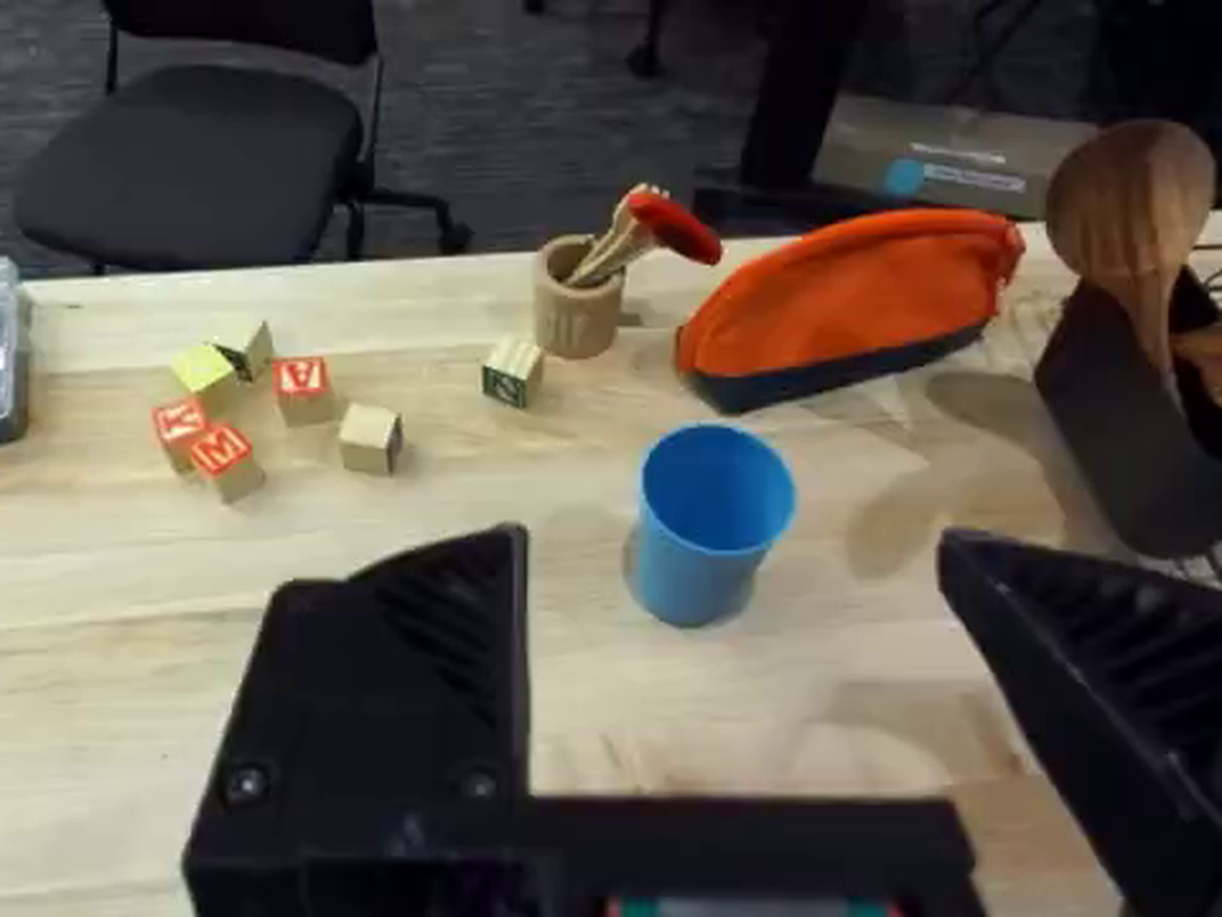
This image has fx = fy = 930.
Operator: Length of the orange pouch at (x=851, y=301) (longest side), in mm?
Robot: 232 mm
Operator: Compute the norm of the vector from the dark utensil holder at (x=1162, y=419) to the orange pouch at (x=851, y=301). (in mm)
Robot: 181 mm
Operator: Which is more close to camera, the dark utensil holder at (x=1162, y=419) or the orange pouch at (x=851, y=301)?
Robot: the dark utensil holder
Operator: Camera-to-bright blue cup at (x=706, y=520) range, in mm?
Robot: 522 mm
